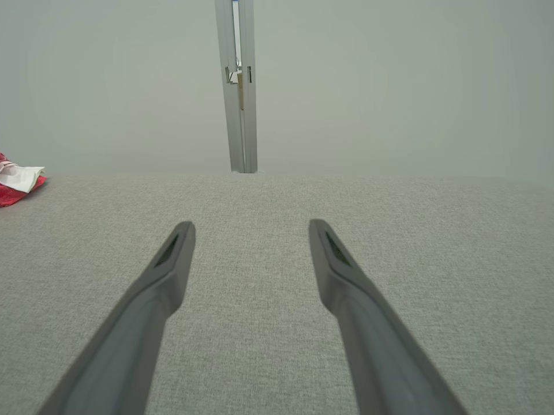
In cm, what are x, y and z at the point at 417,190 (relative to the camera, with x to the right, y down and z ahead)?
(19.2, -2.4, 41.7)

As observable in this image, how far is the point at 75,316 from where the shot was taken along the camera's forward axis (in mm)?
214

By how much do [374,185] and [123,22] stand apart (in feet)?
2.161

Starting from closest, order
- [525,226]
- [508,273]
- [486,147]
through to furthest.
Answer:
[508,273], [525,226], [486,147]

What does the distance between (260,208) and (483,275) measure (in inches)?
8.90

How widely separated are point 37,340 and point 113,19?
2.315 feet

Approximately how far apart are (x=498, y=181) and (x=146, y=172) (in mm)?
795

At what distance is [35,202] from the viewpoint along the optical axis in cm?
37.1

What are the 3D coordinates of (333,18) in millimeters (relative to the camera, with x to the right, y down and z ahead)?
(118, -394, 601)

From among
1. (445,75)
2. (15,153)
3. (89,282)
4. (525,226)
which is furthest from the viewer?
(15,153)

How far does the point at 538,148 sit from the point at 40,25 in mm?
1228

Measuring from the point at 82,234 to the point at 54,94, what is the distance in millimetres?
649

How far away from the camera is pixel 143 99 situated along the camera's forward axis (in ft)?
2.293

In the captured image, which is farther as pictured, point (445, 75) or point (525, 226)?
point (445, 75)

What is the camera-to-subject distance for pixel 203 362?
193 mm

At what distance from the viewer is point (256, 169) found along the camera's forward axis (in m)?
0.784

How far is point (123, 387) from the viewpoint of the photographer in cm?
5.3

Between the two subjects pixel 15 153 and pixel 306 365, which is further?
pixel 15 153

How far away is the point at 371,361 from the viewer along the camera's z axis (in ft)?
0.213

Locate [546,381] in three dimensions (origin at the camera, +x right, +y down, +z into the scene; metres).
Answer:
(0.173, 0.112, 0.194)

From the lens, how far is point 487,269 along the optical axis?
0.918ft

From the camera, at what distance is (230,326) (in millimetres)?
215

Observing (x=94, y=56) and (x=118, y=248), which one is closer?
(x=118, y=248)
